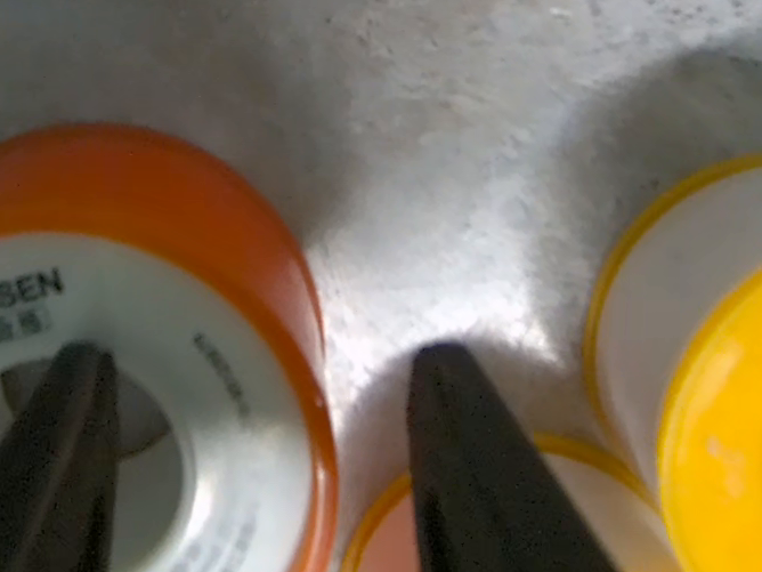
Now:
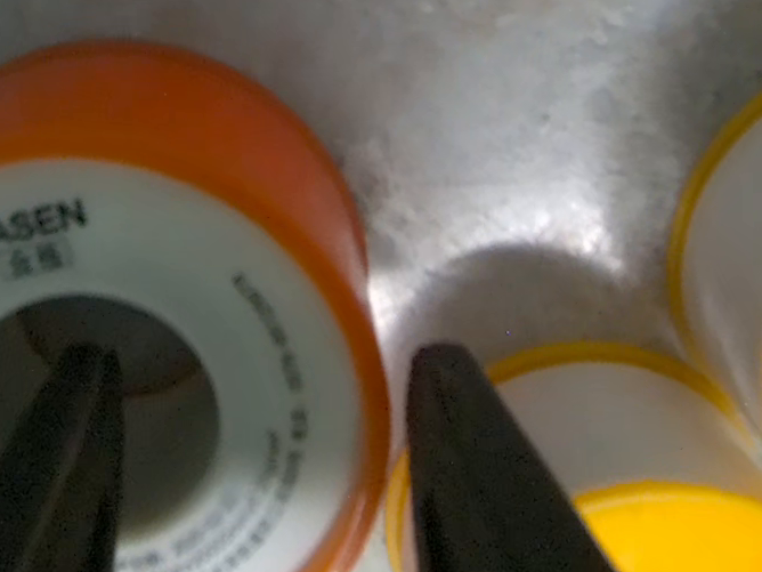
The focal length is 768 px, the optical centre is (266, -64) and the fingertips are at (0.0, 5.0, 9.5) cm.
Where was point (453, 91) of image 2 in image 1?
[384, 203]
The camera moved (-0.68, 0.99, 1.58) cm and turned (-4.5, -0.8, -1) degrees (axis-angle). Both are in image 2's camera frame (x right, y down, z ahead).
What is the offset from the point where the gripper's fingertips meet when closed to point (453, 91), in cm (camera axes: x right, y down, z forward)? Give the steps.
In image 1: (384, 203)
Lens distortion: small
With the camera's turn undone = (384, 203) rotated by (4.5, 0.8, 1) degrees = (388, 140)
Shift in x = 388 - 453 = -65 px
Pixels from centre = 388 - 266 = 122 px
Depth = (focal length × move right - pixels from centre × move ahead) / shift = (768 × (-0.68) - 122 × 1.58) / (-65) = (-522.24 - 192.76) / (-65) = -715 / (-65) = 11.0 cm
Right of the camera = (x - centre x) × depth / focal length = (453 - 266) × 11.0 / 768 = 2.7 cm
Down from the camera = (y - centre y) × depth / focal length = (91 - (-64)) × 11.0 / 768 = 2.2 cm
Offset = (right, down, depth) - fingertips = (2.7, 2.2, 11.0) - (0.0, 5.0, 9.5) = (2.7, -2.8, 1.5) cm
If I closed now, would that point be between the fingertips? no
